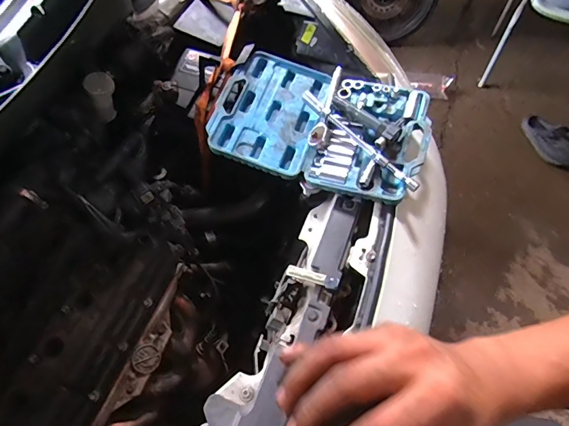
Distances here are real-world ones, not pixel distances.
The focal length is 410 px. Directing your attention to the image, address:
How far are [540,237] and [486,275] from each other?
0.909 ft

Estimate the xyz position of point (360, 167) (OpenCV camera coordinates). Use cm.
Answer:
(13.4, -8.1, 72.2)

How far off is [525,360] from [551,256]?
1.42m

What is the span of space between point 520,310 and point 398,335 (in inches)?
56.30

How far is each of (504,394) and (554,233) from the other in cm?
152.8

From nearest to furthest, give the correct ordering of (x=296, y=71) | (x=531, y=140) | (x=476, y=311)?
(x=296, y=71) < (x=476, y=311) < (x=531, y=140)

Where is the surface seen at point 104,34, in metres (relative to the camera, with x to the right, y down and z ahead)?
(-0.356, -0.354, 0.813)

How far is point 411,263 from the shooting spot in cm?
68.1

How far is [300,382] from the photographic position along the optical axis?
0.832ft

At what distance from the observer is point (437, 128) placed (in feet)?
6.23

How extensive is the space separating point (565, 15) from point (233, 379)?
186.9cm

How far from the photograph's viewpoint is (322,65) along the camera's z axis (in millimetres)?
935

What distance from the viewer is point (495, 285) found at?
4.753 ft

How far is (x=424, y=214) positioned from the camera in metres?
0.74

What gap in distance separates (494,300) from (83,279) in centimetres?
132.9

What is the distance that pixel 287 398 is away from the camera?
255 millimetres

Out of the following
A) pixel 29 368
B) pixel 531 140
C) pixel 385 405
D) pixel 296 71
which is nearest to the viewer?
pixel 385 405

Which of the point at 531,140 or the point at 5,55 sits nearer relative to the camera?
the point at 5,55

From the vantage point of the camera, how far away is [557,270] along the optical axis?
146.3cm

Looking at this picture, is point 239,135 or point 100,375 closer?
point 100,375

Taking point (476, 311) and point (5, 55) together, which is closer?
point (5, 55)

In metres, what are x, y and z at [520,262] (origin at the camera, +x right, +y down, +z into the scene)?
(0.847, 0.177, 1.474)

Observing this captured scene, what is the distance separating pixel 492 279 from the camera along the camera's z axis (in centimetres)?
145.2
